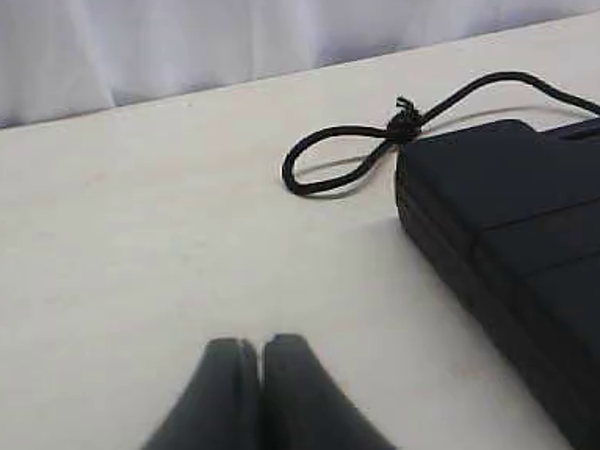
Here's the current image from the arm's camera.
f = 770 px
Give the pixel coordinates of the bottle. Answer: I can't find the bottle in this picture.
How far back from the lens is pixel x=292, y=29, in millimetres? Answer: ~680 mm
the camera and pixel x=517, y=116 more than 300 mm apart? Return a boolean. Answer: true
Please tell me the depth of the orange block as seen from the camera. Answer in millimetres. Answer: I don't see the orange block anywhere in the frame.
